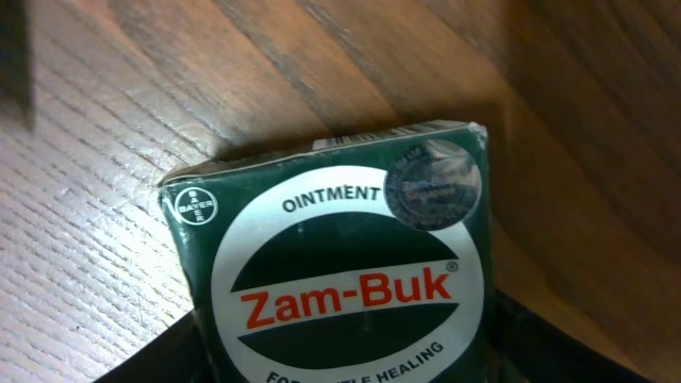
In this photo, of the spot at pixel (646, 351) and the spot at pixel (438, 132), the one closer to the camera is the spot at pixel (438, 132).
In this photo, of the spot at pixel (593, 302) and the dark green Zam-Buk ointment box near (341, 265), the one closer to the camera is the dark green Zam-Buk ointment box near (341, 265).
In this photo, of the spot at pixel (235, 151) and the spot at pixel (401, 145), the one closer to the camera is the spot at pixel (401, 145).
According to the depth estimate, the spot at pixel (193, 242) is 0.07 m from the camera.
